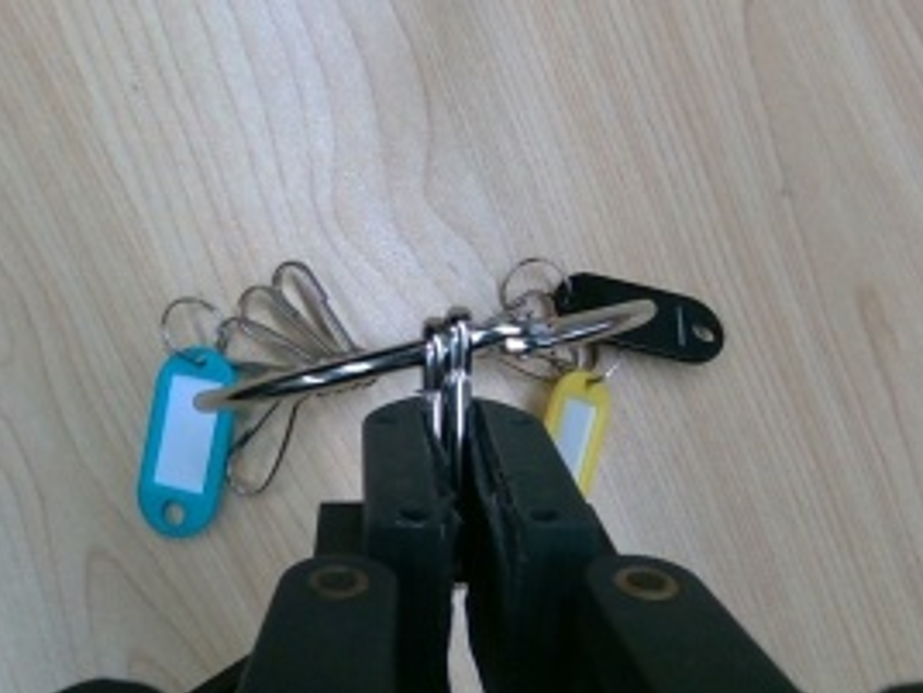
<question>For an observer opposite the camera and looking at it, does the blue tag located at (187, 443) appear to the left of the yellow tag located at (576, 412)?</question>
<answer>no</answer>
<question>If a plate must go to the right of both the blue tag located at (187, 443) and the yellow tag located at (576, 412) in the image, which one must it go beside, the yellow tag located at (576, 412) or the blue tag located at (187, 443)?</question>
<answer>the yellow tag</answer>
